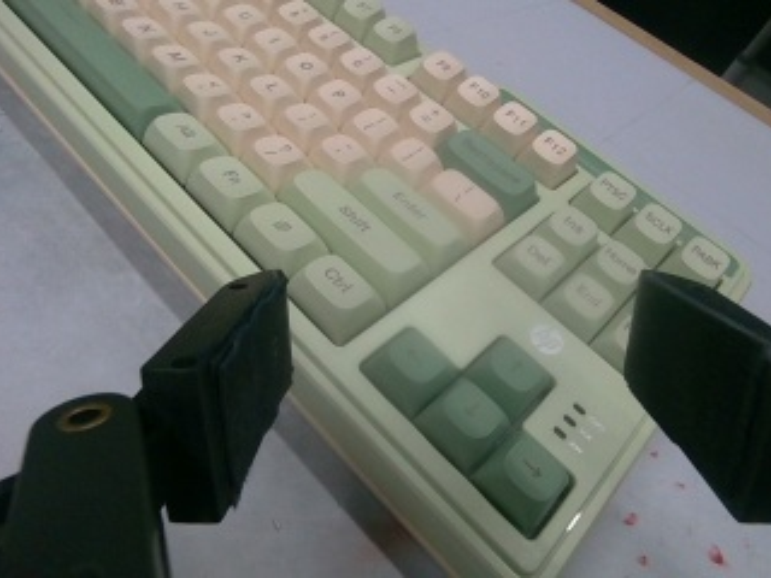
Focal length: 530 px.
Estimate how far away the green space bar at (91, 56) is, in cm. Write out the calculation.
Actual size: about 1.8 cm
Opposite edges: (75, 74), (112, 36)
Size in the image = sqrt((112 - 75)^2 + (74 - 36)^2) = 53 px
Depth = focal length * actual size / size in the image = 530 * 1.8 / 53 = 18.0 cm
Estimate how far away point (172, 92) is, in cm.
17.5
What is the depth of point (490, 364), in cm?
13.6
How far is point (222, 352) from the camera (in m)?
0.070
